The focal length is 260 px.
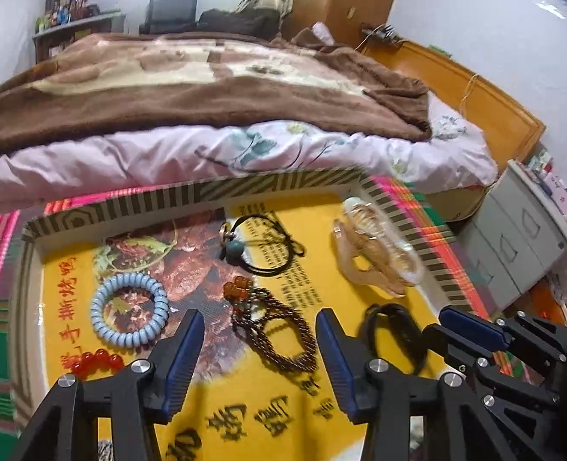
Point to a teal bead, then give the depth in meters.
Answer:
[234, 249], 0.191 meters

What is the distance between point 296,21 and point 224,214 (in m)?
2.391

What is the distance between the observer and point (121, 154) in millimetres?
348

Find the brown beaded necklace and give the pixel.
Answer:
(280, 332)

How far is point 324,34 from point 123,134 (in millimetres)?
1772

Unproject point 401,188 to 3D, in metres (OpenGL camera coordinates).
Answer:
(0.169, 0.061, -0.348)

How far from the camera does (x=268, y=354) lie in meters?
0.149

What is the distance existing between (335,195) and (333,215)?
3.4 cm

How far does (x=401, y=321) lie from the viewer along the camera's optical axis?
0.177 m

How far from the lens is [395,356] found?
171mm

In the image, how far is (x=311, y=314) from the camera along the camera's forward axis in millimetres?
180

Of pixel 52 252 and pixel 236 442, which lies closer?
pixel 236 442

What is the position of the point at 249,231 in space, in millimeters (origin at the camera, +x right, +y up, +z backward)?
(-28, -1, -218)

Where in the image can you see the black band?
(389,332)

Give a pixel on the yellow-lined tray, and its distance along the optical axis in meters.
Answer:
[196, 195], 0.205 meters

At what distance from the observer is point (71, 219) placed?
0.501 ft

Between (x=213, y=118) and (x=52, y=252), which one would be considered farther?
(x=213, y=118)

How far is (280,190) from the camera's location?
0.245 metres

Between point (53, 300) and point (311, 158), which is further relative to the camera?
point (311, 158)

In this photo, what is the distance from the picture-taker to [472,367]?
0.351 feet

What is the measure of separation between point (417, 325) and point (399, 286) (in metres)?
0.035
